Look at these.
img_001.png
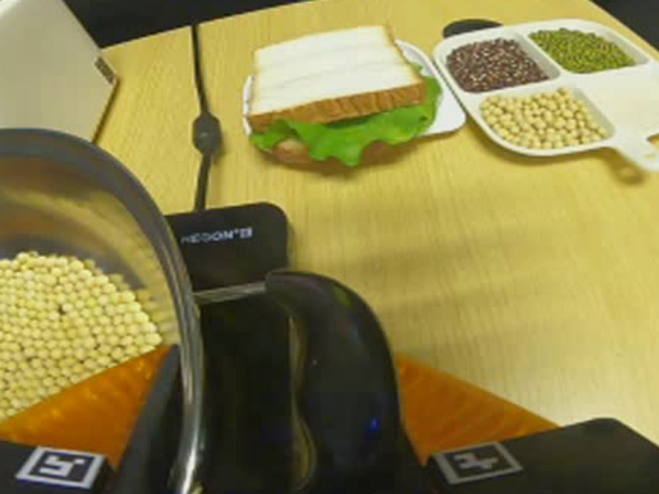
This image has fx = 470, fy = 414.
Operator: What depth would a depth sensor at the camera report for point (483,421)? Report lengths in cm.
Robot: 9.7cm
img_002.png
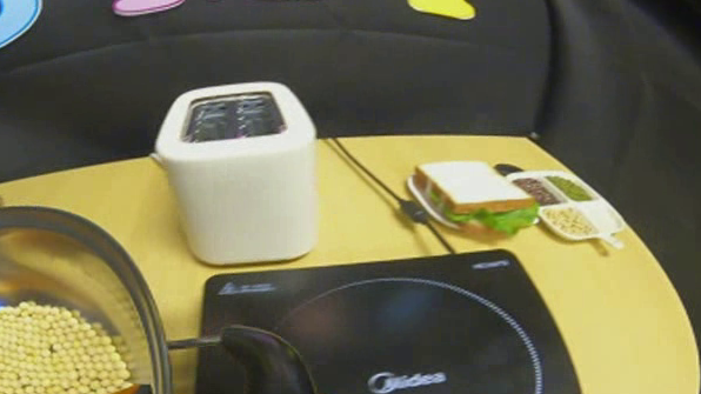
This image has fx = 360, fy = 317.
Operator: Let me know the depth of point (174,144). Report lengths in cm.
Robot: 25.0cm
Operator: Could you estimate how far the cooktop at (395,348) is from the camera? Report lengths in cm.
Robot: 21.3cm
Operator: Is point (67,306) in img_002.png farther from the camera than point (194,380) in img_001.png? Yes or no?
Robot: Yes
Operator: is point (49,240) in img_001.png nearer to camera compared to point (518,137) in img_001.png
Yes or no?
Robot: Yes
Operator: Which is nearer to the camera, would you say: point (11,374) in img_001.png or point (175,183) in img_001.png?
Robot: Point (11,374) in img_001.png
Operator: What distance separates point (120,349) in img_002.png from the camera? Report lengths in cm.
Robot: 14.2cm
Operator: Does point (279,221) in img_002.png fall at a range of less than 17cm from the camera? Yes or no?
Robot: No
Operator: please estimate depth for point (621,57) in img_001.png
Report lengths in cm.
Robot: 29.1cm
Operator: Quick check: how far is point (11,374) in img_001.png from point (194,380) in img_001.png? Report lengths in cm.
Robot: 12.3cm
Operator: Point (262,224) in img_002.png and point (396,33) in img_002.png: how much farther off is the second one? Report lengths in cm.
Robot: 30.1cm
